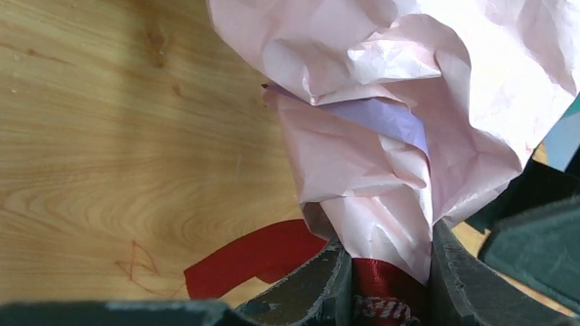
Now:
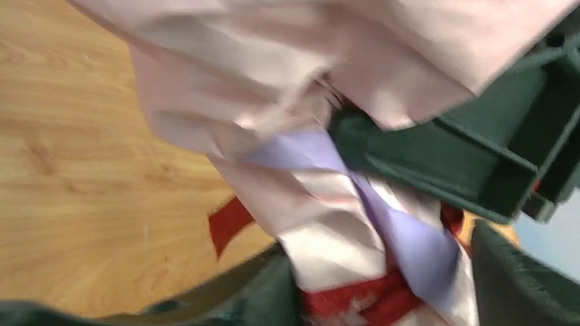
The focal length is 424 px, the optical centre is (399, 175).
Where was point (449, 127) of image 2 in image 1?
moved
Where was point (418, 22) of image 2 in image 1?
moved
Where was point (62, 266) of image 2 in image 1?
[151, 177]
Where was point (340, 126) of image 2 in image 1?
moved
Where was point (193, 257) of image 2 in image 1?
[279, 203]
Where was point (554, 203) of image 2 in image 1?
moved
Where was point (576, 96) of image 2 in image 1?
moved
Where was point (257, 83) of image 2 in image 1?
moved
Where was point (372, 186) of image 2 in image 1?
moved
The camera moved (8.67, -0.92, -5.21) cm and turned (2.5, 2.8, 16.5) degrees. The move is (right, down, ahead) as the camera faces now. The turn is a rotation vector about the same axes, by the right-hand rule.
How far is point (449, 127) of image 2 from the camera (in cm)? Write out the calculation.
In image 1: it moved, so can't triangulate
Estimated depth ≈ 13.3 cm
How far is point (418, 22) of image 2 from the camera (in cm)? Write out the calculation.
In image 1: it moved, so can't triangulate
Estimated depth ≈ 8.4 cm
